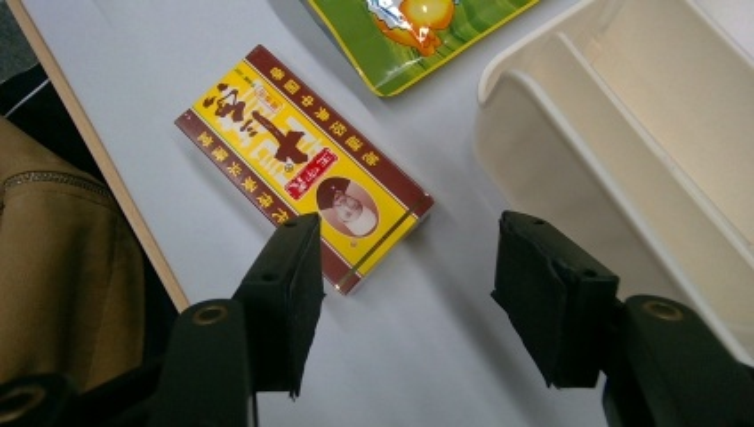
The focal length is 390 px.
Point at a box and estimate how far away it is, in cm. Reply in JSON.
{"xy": [297, 157], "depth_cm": 18.2}
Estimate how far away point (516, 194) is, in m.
0.171
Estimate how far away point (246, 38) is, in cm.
22.3
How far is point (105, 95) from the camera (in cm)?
22.0
